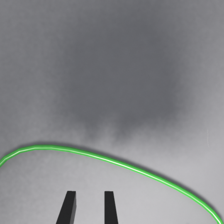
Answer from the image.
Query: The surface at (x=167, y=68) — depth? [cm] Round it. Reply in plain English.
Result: Estimated at 27 centimeters.
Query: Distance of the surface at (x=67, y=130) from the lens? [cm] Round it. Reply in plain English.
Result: 25 centimeters, roughly.
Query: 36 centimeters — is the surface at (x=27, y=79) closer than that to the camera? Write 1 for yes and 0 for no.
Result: 1
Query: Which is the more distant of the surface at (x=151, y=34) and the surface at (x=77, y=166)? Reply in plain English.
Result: The surface at (x=151, y=34), it's more distant.
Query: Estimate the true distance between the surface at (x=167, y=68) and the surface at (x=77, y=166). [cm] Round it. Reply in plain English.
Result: It's about 15 centimeters.
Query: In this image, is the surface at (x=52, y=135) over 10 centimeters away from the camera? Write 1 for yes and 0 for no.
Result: 1
